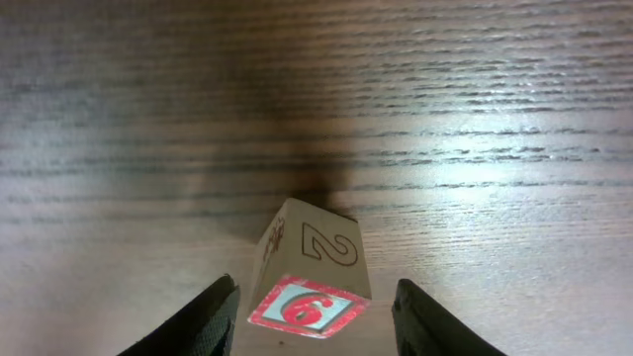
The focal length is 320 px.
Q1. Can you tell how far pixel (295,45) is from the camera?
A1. Roughly 7.7 cm from the viewpoint.

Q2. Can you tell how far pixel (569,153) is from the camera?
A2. Roughly 9.9 cm from the viewpoint.

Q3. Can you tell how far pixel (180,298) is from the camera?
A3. Roughly 14.6 cm from the viewpoint.

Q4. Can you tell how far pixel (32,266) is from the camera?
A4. Roughly 12.9 cm from the viewpoint.

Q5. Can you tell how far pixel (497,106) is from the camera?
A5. Roughly 8.8 cm from the viewpoint.

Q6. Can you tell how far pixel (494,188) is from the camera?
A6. Roughly 10.7 cm from the viewpoint.

